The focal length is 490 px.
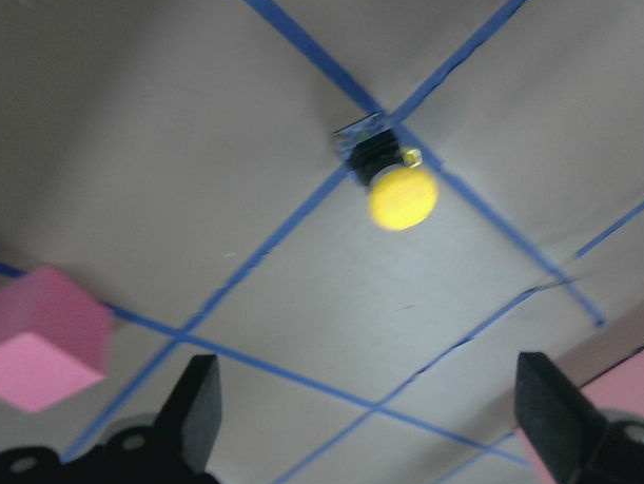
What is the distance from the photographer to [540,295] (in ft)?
1.467

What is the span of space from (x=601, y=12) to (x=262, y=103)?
17.7cm

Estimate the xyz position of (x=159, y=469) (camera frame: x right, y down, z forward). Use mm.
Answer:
(-29, 41, 89)

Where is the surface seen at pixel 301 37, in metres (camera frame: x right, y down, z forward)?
(-0.009, -0.094, 0.227)

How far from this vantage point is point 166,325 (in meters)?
0.372

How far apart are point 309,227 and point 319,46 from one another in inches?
4.83

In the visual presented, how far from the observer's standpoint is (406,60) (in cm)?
24.6

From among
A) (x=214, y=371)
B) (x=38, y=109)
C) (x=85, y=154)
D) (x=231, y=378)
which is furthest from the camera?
(x=231, y=378)

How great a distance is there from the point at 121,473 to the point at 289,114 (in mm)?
199

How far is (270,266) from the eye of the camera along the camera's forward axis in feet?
1.131

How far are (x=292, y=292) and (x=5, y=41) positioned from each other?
0.233m

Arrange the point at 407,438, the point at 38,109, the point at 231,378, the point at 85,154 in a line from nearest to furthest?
the point at 38,109 → the point at 85,154 → the point at 231,378 → the point at 407,438

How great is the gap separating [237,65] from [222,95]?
1.7 centimetres

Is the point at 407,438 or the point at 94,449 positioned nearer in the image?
the point at 94,449

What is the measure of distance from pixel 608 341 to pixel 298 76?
0.495m

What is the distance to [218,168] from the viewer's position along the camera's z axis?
0.900ft

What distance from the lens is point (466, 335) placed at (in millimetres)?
476

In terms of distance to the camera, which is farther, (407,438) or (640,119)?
(407,438)

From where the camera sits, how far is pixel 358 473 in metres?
0.682

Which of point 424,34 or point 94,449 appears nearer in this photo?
point 94,449

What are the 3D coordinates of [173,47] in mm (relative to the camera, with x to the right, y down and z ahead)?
(-66, -86, 220)

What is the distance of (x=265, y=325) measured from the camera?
398mm

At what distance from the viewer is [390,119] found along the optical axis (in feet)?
0.890
